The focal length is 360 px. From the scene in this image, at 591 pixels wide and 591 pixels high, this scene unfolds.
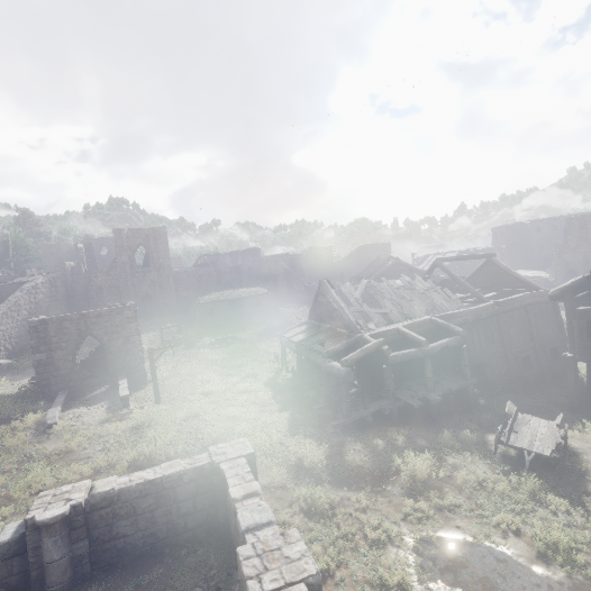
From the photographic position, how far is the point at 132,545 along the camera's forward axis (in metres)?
10.6

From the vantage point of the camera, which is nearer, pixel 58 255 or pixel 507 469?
pixel 507 469

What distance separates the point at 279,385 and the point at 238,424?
6.47m

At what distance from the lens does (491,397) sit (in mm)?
20783

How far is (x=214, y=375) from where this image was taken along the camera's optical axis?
86.3ft

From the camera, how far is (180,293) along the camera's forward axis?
45.9m

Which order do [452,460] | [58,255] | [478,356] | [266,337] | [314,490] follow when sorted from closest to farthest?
[314,490]
[452,460]
[478,356]
[266,337]
[58,255]

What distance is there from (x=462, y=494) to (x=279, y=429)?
311 inches

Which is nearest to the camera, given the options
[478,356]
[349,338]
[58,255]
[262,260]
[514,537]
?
[514,537]

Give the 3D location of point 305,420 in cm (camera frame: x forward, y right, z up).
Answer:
(1814, 50, -619)

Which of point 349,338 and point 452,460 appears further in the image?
point 349,338

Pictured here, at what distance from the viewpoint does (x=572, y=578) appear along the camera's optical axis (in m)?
9.26

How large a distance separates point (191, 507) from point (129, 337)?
15998mm

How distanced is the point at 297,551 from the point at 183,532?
213 inches

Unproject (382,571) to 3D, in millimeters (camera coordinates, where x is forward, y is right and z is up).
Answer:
(9647, 2276, -7152)

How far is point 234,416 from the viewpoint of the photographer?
18.8 m

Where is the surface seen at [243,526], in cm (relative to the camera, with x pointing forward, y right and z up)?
(812, -113, -502)

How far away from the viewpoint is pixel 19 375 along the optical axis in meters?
28.7

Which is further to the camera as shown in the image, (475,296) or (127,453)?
(475,296)

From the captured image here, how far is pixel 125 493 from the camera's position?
34.5 ft

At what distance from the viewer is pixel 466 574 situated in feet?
31.3

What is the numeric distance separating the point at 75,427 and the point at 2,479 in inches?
134

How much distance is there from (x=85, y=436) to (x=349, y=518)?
12.3 metres
